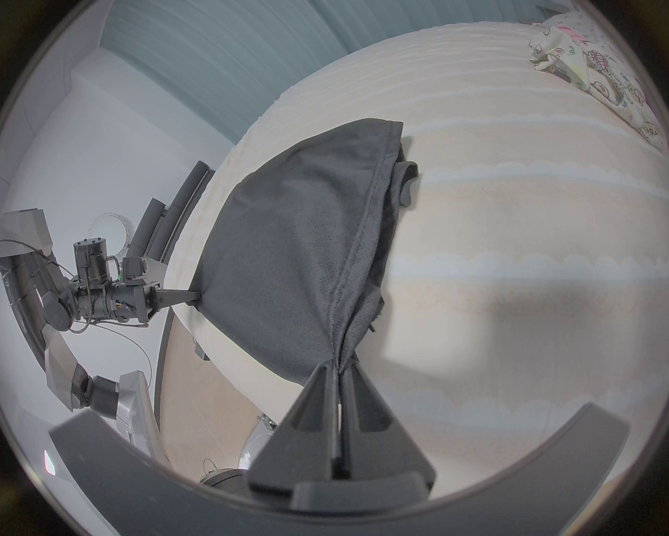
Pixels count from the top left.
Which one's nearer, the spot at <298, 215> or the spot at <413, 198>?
the spot at <413, 198>

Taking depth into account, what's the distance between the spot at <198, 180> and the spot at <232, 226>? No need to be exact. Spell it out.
two hundred eleven centimetres

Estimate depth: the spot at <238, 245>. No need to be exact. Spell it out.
twenty-one centimetres

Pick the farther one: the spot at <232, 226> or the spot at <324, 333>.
the spot at <232, 226>

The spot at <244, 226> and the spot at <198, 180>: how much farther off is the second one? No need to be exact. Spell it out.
one hundred thirty-six centimetres

